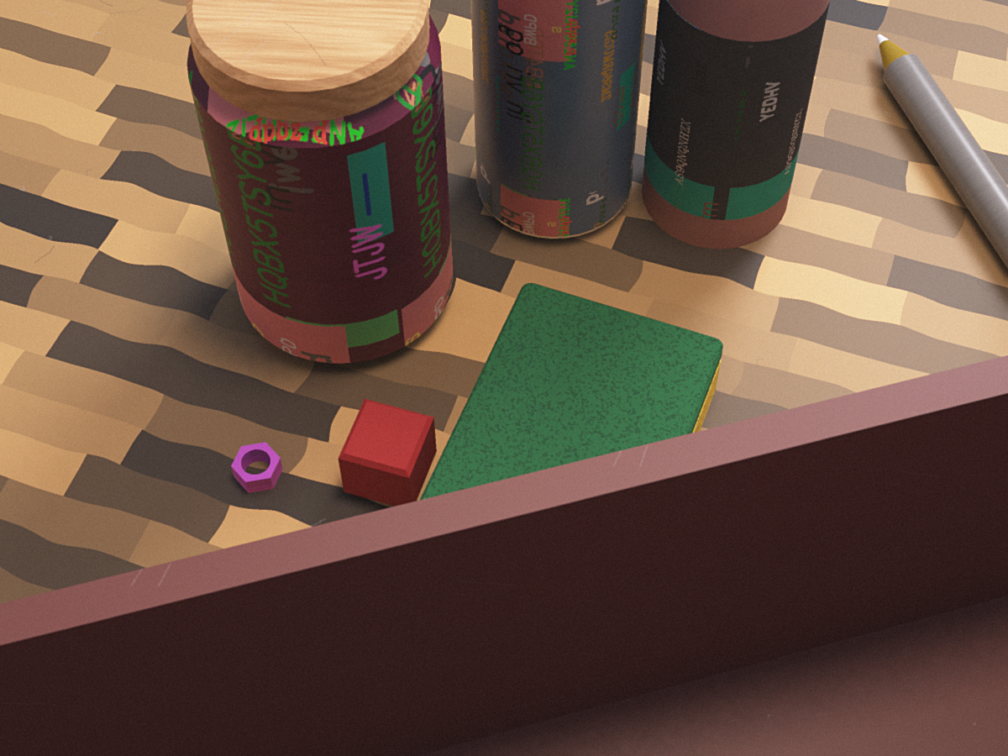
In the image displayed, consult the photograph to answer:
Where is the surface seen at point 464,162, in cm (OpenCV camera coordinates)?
(-1.4, -7.5, 56.4)

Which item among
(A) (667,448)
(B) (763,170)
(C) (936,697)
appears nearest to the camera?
(A) (667,448)

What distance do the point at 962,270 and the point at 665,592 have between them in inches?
7.75

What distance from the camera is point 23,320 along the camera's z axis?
20.74 inches

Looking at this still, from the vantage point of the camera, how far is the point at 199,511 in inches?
19.13

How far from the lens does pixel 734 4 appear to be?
0.454 metres

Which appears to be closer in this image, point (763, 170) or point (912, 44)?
point (763, 170)

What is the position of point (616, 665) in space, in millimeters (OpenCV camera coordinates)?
(30, 76, 427)

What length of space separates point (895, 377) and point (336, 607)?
22.8cm

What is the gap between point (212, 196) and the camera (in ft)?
1.825

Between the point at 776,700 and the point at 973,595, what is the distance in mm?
64

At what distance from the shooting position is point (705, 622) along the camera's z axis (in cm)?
42.0

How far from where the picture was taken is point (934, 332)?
20.52 inches

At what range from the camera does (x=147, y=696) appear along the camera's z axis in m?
0.367

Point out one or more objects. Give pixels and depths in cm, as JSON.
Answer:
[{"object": "nut", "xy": [251, 457], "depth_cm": 49.3}, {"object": "jar", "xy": [328, 167], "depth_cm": 43.4}]

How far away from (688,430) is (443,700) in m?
0.112

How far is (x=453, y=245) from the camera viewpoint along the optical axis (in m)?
0.543

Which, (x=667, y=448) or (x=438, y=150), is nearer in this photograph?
(x=667, y=448)
